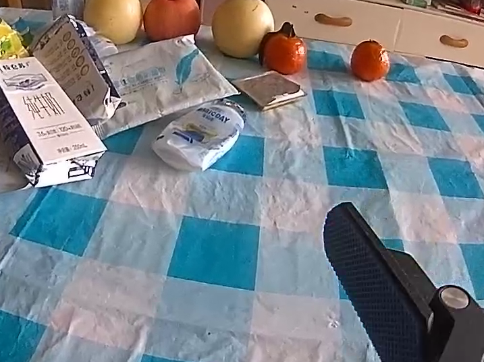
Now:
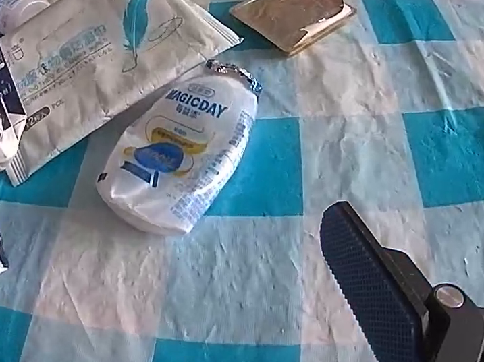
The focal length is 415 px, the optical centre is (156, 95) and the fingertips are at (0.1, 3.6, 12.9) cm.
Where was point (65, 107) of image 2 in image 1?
[136, 104]
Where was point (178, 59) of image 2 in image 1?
[205, 94]
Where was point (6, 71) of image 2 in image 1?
[108, 74]
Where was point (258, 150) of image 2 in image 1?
[241, 147]
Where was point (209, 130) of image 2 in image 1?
[219, 128]
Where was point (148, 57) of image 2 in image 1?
[188, 89]
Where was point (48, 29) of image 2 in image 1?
[129, 61]
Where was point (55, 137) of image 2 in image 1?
[128, 119]
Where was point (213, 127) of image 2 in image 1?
[221, 127]
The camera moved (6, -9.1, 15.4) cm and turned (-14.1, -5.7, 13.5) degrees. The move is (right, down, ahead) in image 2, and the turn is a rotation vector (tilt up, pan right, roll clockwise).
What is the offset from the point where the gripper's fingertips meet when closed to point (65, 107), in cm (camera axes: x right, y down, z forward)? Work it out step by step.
Same point in image 1: (136, 104)
Lens distortion: small
Corrected for the turn = (136, 104) rotated by (14.1, 5.7, -13.5) degrees = (168, 1)
Shift in y = 1 - 107 = -106 px
Pixels from centre = 1 - 95 = -94 px
Depth = (focal length * move down - pixels from centre * move ahead) / shift = (415 * (-9.1) - (-94) * 15.4) / (-106) = (-3776.5 - (-1447.6)) / (-106) = -2328.9 / (-106) = 22.0 cm
Right of the camera = (x - centre x) * depth / focal length = (65 - 156) * 22.0 / 415 = -4.8 cm
Down from the camera = (y - centre y) * depth / focal length = (107 - 95) * 22.0 / 415 = 0.6 cm
From the fingertips = (right, down, depth) - fingertips = (-4.8, 0.6, 22.0) - (0.1, 3.6, 12.9) = (-4.9, -3.0, 9.1) cm
Between the fingers? no
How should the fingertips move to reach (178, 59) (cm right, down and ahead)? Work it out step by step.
Same point in image 1: (205, 94)
Lens distortion: small
Corrected for the turn = (205, 94) rotated by (14.1, 5.7, -13.5) degrees = (236, -28)
Shift in y = -28 - 59 = -87 px
Pixels from centre = -28 - 95 = -123 px
Depth = (focal length * move down - pixels from centre * move ahead) / shift = (415 * (-9.1) - (-123) * 15.4) / (-87) = (-3776.5 - (-1894.2)) / (-87) = -1882.3 / (-87) = 21.6 cm
Right of the camera = (x - centre x) * depth / focal length = (178 - 156) * 21.6 / 415 = 1.1 cm
Down from the camera = (y - centre y) * depth / focal length = (59 - 95) * 21.6 / 415 = -1.9 cm
From the fingertips = (right, down, depth) - fingertips = (1.1, -1.9, 21.6) - (0.1, 3.6, 12.9) = (1.0, -5.5, 8.7) cm
Between the fingers? no
